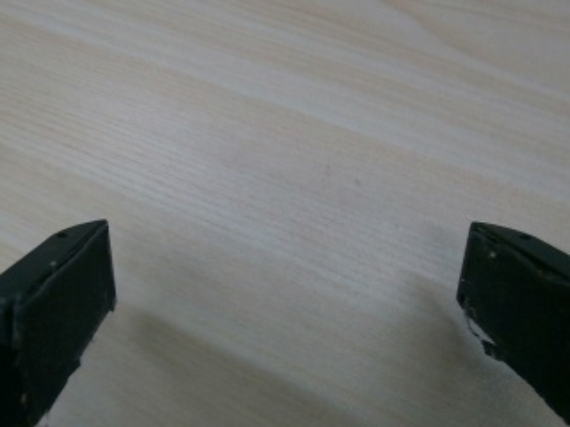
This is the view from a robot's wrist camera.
Find the distance between the spot at pixel (255, 253) and the camera. -> Seen from the camera, the spot at pixel (255, 253) lies at a depth of 113 millimetres.
Find the distance between the spot at pixel (415, 312) and the camera. -> The camera depth at the spot at pixel (415, 312) is 108 millimetres.
The spot at pixel (385, 349) is how far from the camera? -> The camera is separated from the spot at pixel (385, 349) by 103 millimetres.
Check which of the spot at pixel (184, 394) and the spot at pixel (173, 20) is farther from the camera. -> Depth comparison of the spot at pixel (184, 394) and the spot at pixel (173, 20): the farther is the spot at pixel (173, 20).
How far is the spot at pixel (487, 333) from where the picture was taken? -> The camera is separated from the spot at pixel (487, 333) by 84 millimetres.
Depth to the spot at pixel (499, 386), please. -> The camera sees the spot at pixel (499, 386) at a depth of 100 millimetres.
